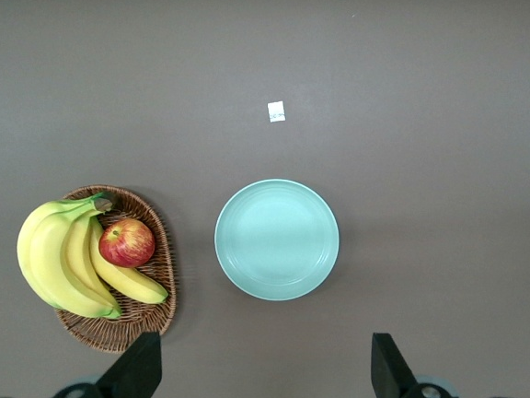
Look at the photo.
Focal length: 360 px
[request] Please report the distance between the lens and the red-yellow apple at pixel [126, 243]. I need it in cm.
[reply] 52 centimetres
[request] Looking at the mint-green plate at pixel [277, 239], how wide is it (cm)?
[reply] 20 centimetres
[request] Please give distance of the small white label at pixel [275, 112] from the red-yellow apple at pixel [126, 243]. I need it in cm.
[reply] 30 centimetres
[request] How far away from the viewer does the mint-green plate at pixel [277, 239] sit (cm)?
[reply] 59 centimetres
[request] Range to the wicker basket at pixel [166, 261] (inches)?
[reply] 23 inches
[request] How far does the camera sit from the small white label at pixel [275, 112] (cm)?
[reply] 56 centimetres
